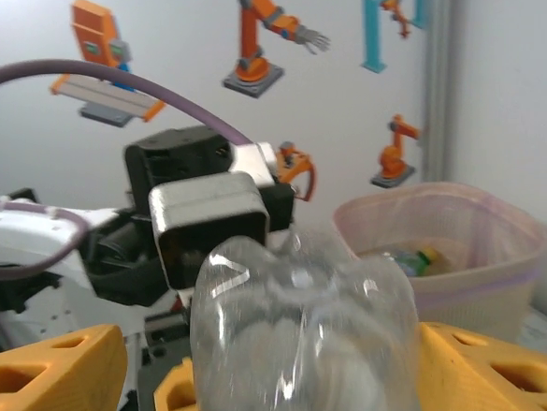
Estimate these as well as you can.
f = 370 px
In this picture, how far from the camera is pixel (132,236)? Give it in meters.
roughly 0.270 metres

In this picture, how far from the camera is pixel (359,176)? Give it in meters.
roughly 0.879 metres

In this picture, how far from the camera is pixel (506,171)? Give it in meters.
roughly 0.775 metres

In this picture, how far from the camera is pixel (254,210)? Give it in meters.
roughly 0.136 metres

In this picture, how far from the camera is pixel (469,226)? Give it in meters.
roughly 0.613 metres

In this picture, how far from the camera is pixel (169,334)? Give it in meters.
roughly 0.168 metres

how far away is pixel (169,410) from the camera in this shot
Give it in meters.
roughly 0.130 metres

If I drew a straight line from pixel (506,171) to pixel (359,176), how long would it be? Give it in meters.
roughly 0.301 metres

